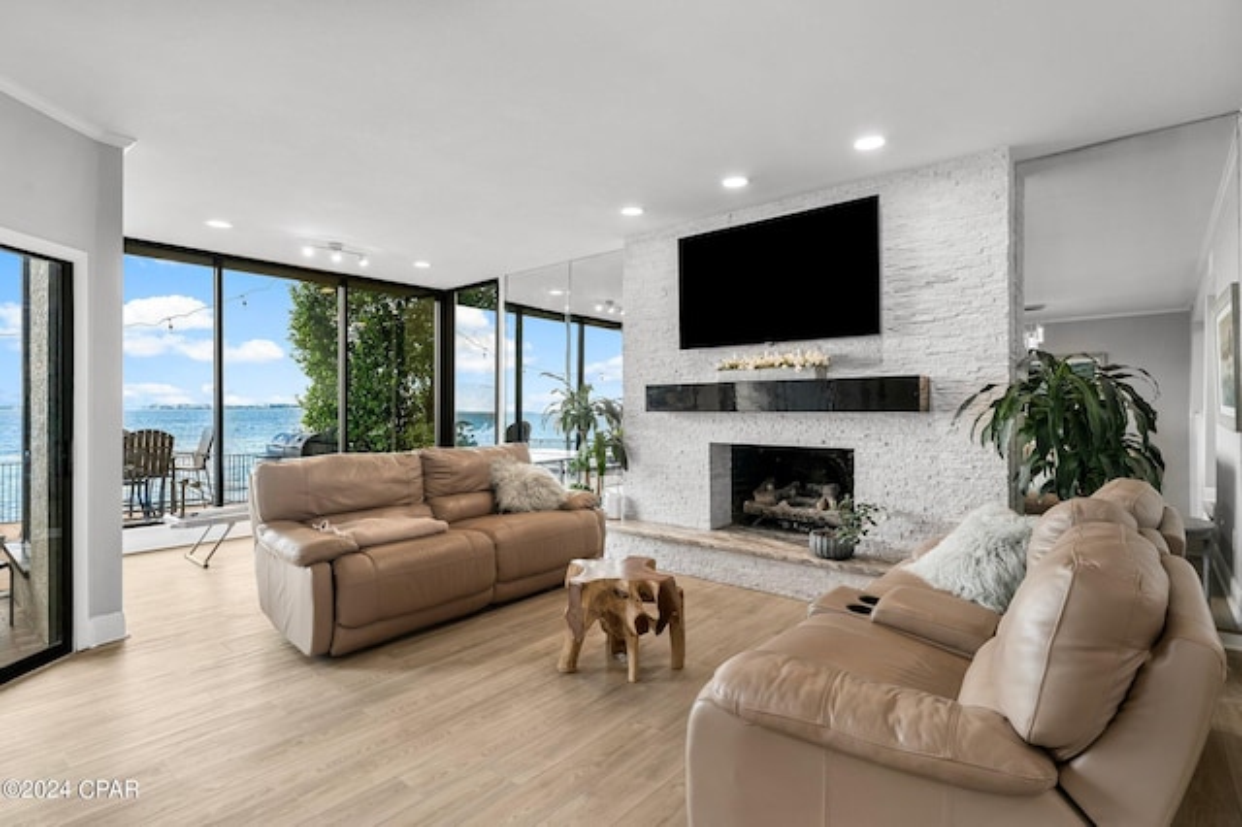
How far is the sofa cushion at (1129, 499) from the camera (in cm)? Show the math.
Endpoints: (1098, 489), (1159, 526)
Real span: about 22.7 cm
Apparent span = sqrt((1159 - 1098)^2 + (526 - 489)^2) = 71 px
Focal length: about 650 px
Distance = focal length * real span / apparent span = 650 * 22.7 / 71 = 207.8 cm
